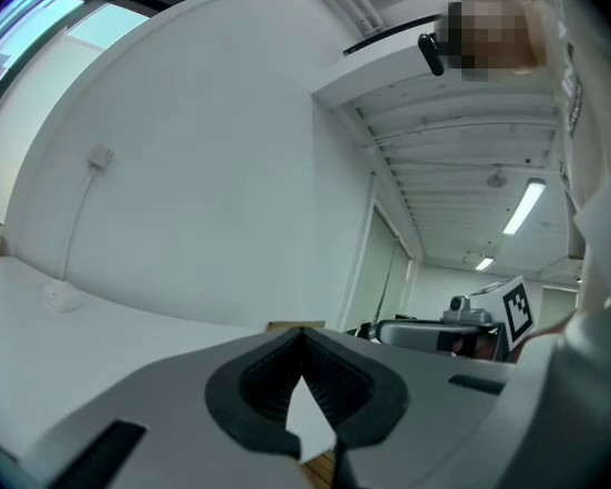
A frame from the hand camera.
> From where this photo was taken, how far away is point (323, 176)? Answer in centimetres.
~116.7 cm
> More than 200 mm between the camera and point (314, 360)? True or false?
false
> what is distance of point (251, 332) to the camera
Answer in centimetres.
~66.8 cm
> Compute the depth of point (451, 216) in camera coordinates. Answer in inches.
~92.4 in
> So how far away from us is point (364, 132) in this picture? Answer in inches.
~54.8 in
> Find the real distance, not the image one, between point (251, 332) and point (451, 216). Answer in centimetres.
~334.2 cm
